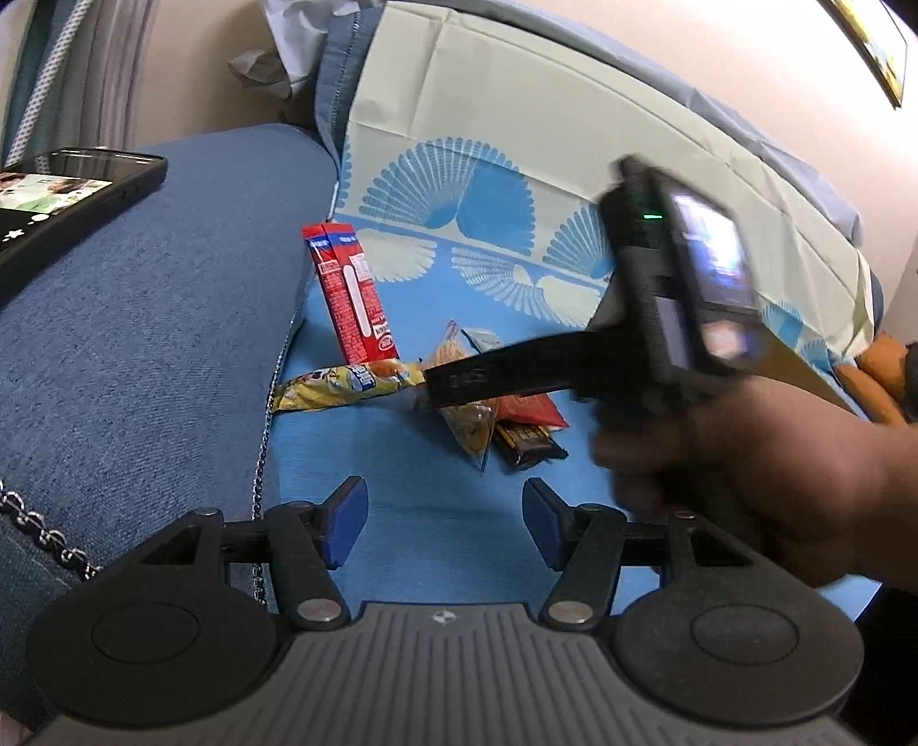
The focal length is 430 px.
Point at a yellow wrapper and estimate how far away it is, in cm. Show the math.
Location: (345, 384)
Edge pixels: (342, 365), (350, 403)
Span in pixels = sqrt((350 - 342)^2 + (403 - 365)^2) = 39 px
Actual span ≈ 2.9 cm
Depth = focal length * actual span / span in pixels = 430 * 2.9 / 39 = 32.0 cm
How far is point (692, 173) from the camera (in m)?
0.653
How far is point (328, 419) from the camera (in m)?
0.306
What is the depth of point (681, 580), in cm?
6.0
